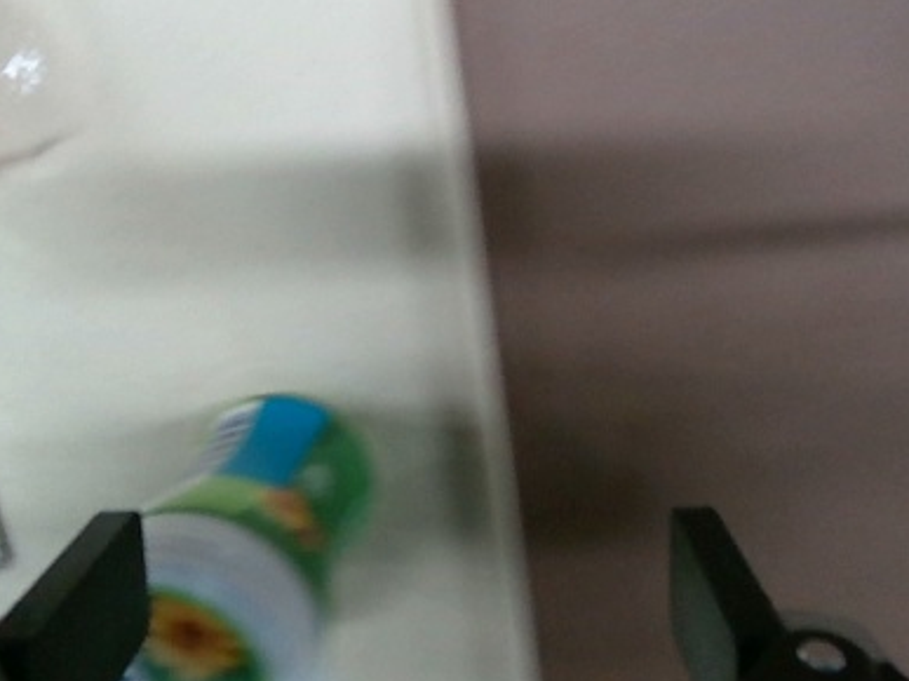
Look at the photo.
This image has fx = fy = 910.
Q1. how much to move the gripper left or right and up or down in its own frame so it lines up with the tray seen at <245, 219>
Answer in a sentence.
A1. It's 2.0 inches to the left and 1.6 inches up.

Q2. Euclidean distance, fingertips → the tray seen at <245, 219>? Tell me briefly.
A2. About 4.3 inches.

